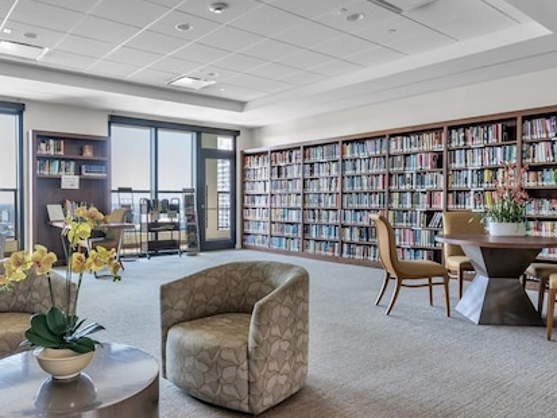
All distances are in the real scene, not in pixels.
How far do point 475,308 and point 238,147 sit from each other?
7164 millimetres

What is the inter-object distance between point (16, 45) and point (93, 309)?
3.43m

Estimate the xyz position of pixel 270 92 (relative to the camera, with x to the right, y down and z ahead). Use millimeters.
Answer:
(-168, -2027, 8128)

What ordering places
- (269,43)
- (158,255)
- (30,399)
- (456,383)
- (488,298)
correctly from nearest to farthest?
(30,399) → (456,383) → (488,298) → (269,43) → (158,255)

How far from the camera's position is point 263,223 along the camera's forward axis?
10241mm

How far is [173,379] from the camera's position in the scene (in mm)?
2630

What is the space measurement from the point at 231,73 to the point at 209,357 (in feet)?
17.6

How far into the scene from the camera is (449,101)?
7.38 meters

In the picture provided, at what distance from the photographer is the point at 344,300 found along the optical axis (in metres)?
5.44

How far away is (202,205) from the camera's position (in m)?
10.2

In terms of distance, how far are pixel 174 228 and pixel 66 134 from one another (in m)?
2.80

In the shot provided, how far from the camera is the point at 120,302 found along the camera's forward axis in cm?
498

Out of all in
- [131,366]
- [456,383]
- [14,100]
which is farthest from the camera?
[14,100]

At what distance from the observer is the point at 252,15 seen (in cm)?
492

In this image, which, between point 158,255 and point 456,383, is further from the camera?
point 158,255

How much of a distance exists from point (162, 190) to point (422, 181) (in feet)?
17.0

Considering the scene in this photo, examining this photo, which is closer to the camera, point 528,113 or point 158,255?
point 528,113

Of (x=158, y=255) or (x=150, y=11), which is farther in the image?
(x=158, y=255)

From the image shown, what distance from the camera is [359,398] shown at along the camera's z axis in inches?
107

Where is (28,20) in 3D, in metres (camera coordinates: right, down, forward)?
(-2.68, -2.02, 4.73)

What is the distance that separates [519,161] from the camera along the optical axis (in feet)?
20.6

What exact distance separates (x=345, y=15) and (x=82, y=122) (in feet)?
17.6

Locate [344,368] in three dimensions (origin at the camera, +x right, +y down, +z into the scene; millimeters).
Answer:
(444, 1100, 3191)
